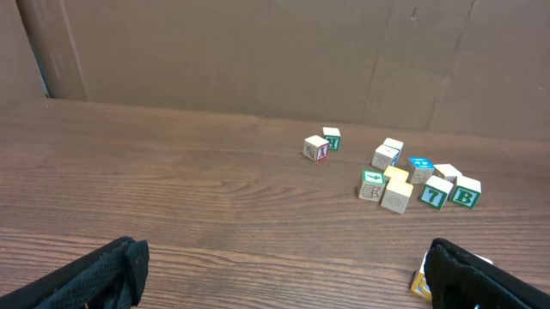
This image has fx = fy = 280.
- So how far away from us is the white acorn cube at pixel (315, 144) in this picture, in meters?
= 0.460
- The white acorn cube at pixel (315, 144) — how wide is it in reality, in meters?
= 0.040
